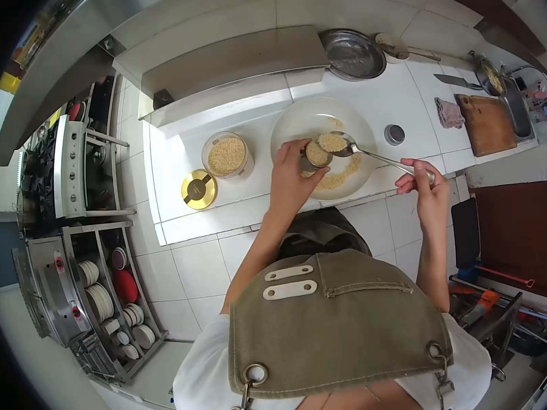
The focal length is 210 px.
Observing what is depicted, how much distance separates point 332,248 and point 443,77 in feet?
2.296

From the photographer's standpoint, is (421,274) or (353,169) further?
(353,169)

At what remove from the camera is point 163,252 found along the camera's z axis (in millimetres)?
1383

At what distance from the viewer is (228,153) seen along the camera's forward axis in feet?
1.324

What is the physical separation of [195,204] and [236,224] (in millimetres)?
106

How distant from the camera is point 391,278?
0.706 feet

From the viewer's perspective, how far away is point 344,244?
0.427 metres

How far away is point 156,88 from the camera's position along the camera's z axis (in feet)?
1.650

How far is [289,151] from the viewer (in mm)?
339

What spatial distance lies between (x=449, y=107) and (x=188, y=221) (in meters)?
0.804

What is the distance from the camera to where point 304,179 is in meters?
0.349

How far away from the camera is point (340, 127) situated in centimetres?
44.8

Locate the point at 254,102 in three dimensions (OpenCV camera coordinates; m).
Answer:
(-0.051, -0.246, 0.462)

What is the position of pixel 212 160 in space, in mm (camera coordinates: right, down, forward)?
(-124, -89, 402)

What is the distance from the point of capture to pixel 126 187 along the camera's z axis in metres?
1.409

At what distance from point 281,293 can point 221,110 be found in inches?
16.99

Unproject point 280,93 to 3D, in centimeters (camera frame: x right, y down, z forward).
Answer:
(1.1, -27.0, 45.8)

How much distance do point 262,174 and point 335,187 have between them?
164 millimetres

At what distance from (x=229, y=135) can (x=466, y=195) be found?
196.5 cm
